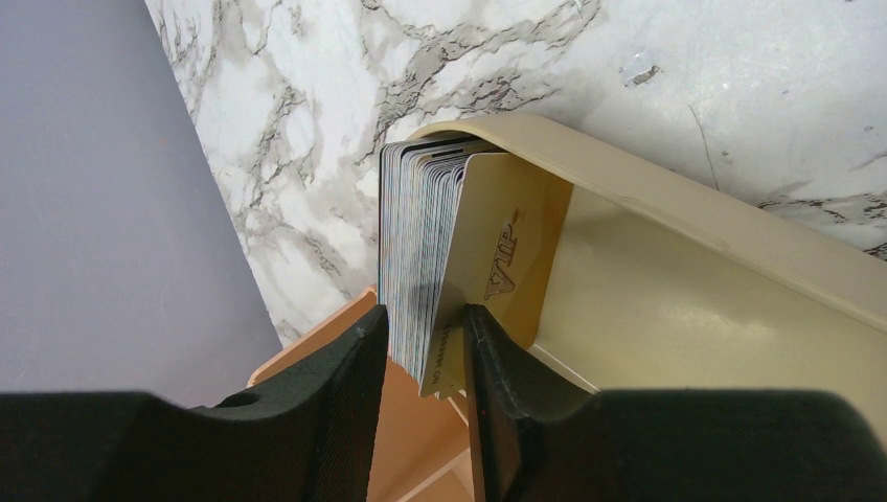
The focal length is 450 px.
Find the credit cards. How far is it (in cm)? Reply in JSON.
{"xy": [413, 241], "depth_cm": 13.9}
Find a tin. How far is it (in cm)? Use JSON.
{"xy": [681, 272], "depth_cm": 14.7}
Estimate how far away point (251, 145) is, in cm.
32.3
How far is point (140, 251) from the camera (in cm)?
37.8
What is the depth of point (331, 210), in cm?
28.1
